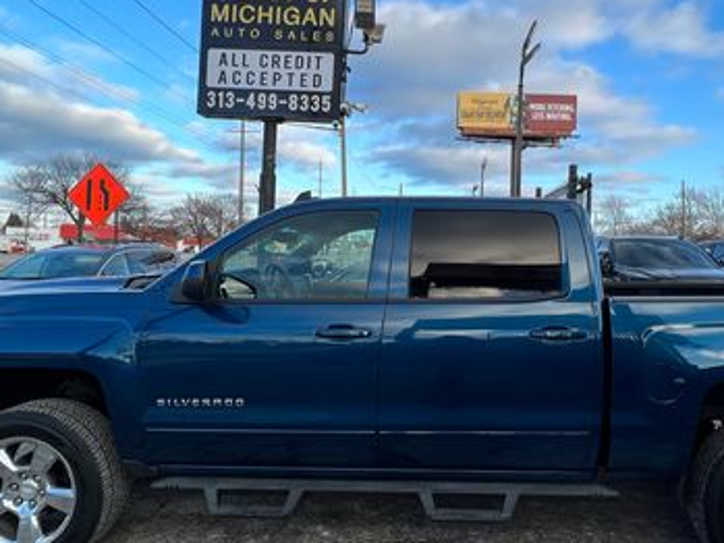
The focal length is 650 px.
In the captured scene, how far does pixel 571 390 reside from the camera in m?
3.07

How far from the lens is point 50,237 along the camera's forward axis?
8563 cm

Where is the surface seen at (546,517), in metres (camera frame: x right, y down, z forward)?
(1.09, 1.44, 3.76)

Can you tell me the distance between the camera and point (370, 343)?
3210 mm

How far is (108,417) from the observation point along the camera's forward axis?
3531 millimetres

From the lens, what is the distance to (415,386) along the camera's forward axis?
319 cm

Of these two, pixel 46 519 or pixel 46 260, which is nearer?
pixel 46 519

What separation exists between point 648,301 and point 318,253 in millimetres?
1694

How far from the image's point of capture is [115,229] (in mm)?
38626

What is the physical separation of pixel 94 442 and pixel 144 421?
25cm

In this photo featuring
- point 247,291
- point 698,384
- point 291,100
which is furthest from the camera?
point 291,100

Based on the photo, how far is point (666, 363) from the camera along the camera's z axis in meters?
2.98

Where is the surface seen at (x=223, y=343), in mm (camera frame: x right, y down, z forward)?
(-664, 348, 3332)

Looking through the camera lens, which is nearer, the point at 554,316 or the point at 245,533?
the point at 554,316

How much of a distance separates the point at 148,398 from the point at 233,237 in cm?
89

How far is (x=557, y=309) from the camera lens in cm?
310

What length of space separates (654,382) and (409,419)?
1.20 m

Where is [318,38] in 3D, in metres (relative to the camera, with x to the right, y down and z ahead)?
(-0.66, -3.73, 10.45)

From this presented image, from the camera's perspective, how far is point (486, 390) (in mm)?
3134

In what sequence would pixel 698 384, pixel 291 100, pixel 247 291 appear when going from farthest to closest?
pixel 291 100 → pixel 247 291 → pixel 698 384

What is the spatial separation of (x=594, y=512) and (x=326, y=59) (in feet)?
27.8

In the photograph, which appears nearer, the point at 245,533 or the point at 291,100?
the point at 245,533

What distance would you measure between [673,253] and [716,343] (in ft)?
25.9
